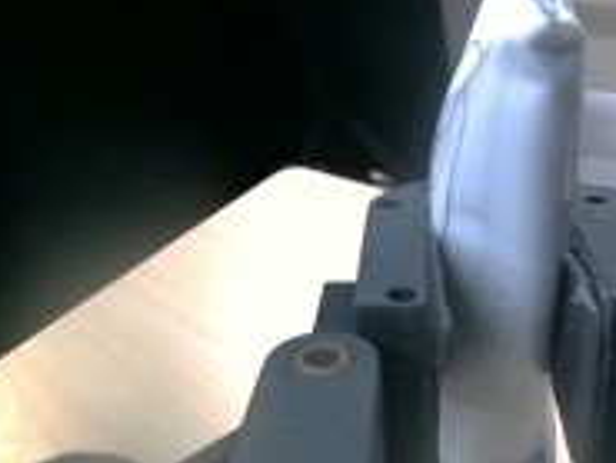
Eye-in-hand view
Farther one, point <291, 231> or point <447, 314>? Tell me briefly.
=> Comparing how far point <291, 231> and point <447, 314> are from the camera, the farther is point <291, 231>.
Could you tell me how far apart point <291, 231> and point <171, 108> really are? Tell me briefly.
=> The Euclidean distance from point <291, 231> to point <171, 108> measures 955 mm.
Could you estimate how far point <171, 108> is from the camera? Tell me briefly.
=> Point <171, 108> is at a depth of 1560 mm.
Check whether the distance from the camera to point <467, 394> is below 200 mm. Answer yes or no.
=> yes
Given 2000 mm, is point <1, 264> nearer the camera than that? Answer yes or no.
=> yes
